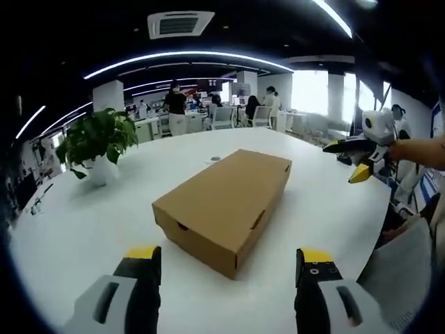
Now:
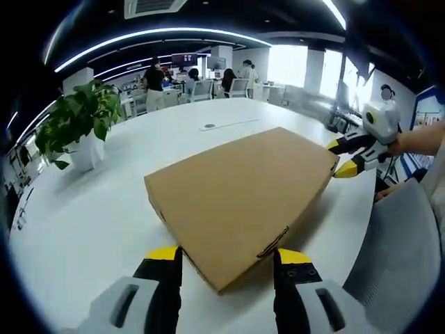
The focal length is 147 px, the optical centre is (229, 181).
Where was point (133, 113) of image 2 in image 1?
[159, 132]
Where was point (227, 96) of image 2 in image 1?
[251, 123]
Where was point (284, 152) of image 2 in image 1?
[254, 199]
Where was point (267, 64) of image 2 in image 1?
[290, 91]
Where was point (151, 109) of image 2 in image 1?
[174, 131]
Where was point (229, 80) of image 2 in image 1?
[252, 107]
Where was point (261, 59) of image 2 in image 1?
[284, 86]
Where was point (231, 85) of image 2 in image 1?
[255, 112]
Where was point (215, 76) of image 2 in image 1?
[240, 103]
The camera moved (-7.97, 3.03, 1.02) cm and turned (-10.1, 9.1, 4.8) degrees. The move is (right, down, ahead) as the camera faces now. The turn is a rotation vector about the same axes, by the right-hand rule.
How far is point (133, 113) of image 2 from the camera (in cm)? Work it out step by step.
In image 1: (159, 132)
Lens distortion: too large to triangulate
Depth ≈ 224.3 cm
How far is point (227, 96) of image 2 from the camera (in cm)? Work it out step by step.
In image 1: (251, 123)
Lens distortion: too large to triangulate
Depth ≈ 270.5 cm
